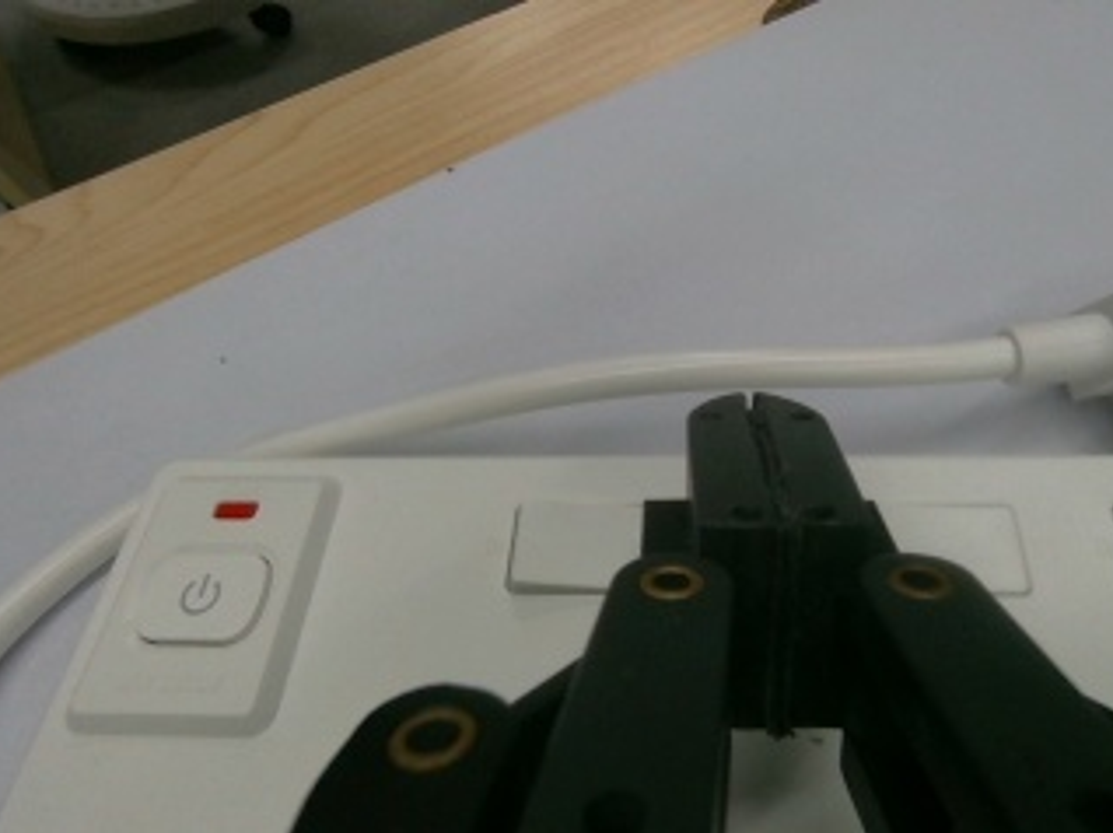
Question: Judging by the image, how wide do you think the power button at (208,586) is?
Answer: 1.8 cm

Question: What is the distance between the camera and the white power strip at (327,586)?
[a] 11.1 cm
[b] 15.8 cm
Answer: a

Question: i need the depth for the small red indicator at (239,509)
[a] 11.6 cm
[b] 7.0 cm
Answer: a

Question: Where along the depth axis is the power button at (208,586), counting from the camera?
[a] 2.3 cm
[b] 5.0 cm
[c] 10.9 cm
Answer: c

